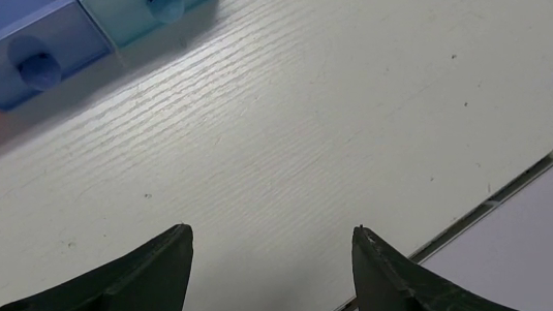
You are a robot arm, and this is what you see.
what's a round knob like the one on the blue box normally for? It's normally something to grip when pulling a drawer or lid open.
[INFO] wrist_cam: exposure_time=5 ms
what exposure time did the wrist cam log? 5 ms
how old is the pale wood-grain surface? Can't tell its age from a photo.
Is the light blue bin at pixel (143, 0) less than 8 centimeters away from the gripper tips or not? no
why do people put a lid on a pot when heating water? It traps heat and steam, so the water boils sooner.
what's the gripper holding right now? nothing, it's empty
